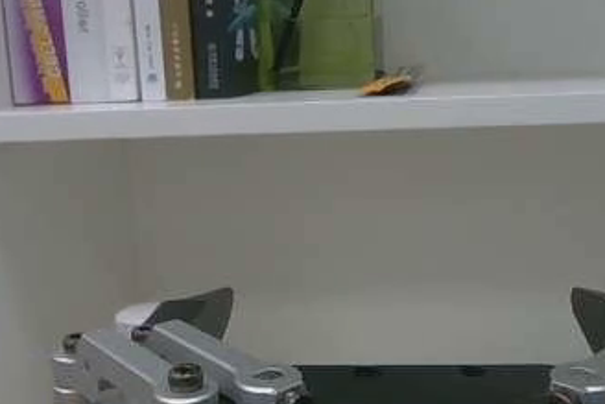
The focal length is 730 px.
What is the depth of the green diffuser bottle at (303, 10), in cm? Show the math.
Physical span ≈ 8.8 cm
Opposite edges: (258, 12), (376, 8)
Span in pixels = √((376 − 258)² + (12 − 8)²) = 118 px
Distance = focal length × physical span / span in pixels = 730 × 8.8 / 118 = 54.4 cm
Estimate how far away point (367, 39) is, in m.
0.531
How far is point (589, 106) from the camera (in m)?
0.415
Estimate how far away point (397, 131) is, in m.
0.664
